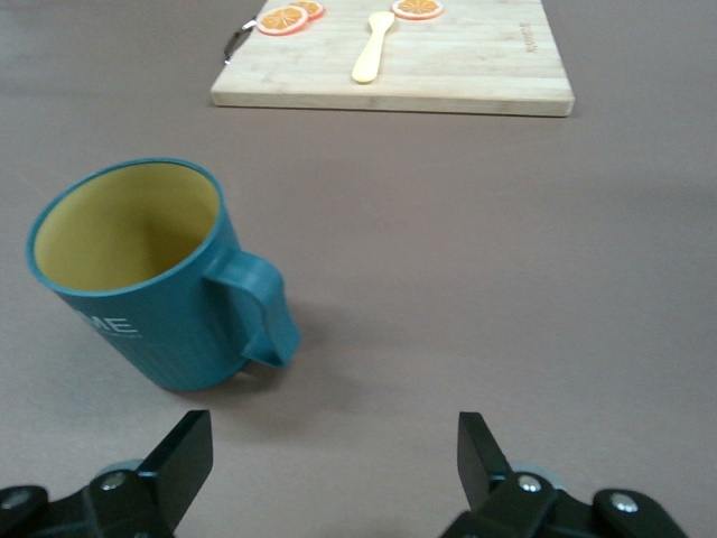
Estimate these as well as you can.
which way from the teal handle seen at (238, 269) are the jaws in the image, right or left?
right
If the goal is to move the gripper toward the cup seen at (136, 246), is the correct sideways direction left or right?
left
